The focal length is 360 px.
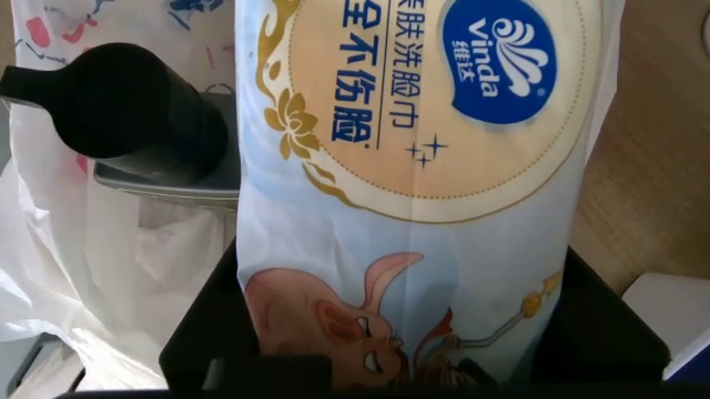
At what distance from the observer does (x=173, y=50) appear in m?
0.204

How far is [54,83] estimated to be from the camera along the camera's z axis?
8.6cm

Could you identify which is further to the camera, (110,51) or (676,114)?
(676,114)

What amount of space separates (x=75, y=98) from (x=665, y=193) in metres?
0.289

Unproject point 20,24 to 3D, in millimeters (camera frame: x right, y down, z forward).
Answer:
(-143, -76, 155)

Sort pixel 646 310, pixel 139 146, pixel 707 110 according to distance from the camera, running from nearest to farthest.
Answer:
pixel 139 146 < pixel 646 310 < pixel 707 110

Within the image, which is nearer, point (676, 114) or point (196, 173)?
point (196, 173)

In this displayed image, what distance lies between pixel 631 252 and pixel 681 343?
0.282 ft

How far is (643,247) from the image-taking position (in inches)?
8.33

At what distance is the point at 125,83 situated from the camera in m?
0.084

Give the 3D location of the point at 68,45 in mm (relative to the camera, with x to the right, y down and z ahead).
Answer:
(-133, -72, 168)

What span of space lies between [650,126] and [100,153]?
289 millimetres

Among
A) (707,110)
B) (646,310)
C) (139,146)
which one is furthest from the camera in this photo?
(707,110)

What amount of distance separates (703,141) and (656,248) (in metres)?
0.078

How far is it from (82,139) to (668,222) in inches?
11.22

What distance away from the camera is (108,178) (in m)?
0.120

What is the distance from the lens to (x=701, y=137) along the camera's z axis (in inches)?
8.85

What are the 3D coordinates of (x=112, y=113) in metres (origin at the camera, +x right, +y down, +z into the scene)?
(-0.055, -0.020, 0.083)

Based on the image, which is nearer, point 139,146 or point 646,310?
point 139,146

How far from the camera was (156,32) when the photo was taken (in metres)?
0.195

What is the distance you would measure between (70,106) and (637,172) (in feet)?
0.915

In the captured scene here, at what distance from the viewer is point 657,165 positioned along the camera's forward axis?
0.223 m

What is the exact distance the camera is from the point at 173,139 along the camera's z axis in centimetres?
8.8
